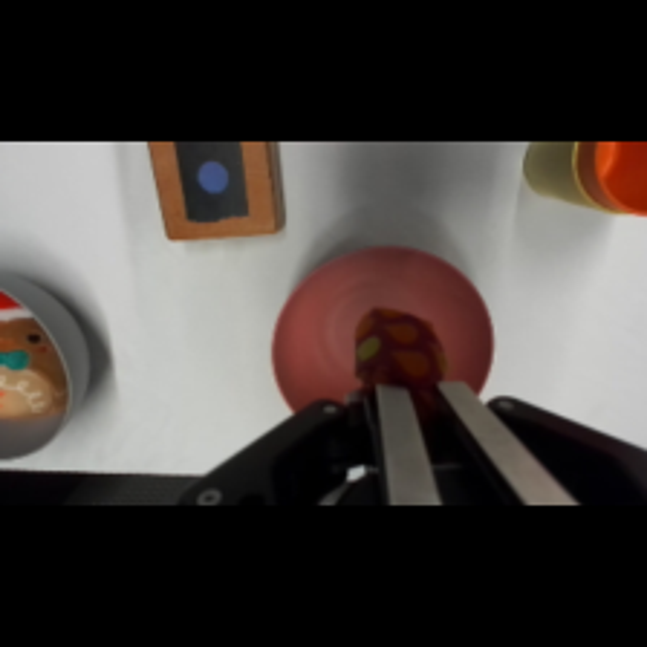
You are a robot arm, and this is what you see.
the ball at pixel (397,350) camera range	0.13 m
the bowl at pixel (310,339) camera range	0.33 m
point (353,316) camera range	0.33 m
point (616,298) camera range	0.32 m
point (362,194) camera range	0.30 m
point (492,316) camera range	0.33 m
